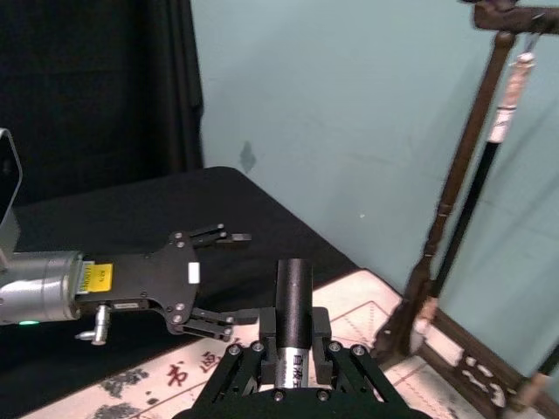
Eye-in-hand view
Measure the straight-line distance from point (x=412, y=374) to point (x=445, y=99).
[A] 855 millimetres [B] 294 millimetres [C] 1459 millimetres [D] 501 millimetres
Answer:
B
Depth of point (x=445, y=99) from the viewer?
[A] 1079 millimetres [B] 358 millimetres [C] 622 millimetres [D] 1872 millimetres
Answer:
B
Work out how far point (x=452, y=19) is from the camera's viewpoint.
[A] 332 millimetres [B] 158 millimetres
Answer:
A
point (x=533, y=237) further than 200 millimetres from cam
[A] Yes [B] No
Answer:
A
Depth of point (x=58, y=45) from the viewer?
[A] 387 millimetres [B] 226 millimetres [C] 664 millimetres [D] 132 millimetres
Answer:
C
